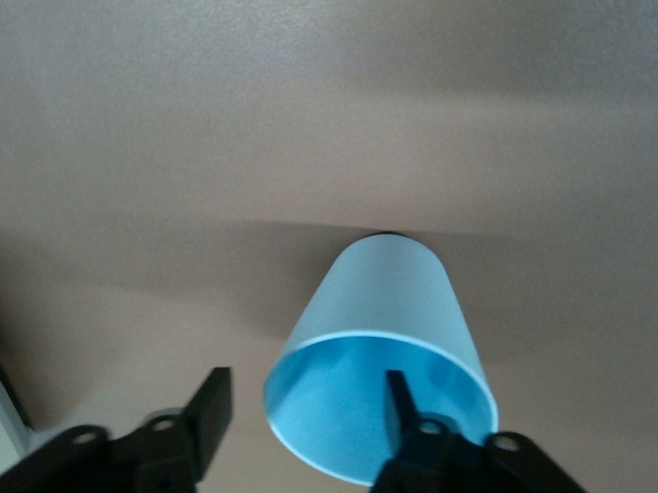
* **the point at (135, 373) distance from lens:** 27.3 centimeters
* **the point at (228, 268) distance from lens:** 21.4 centimeters
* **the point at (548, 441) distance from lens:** 23.8 centimeters
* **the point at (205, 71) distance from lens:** 16.5 centimeters
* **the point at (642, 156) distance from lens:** 15.3 centimeters
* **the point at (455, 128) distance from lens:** 15.9 centimeters
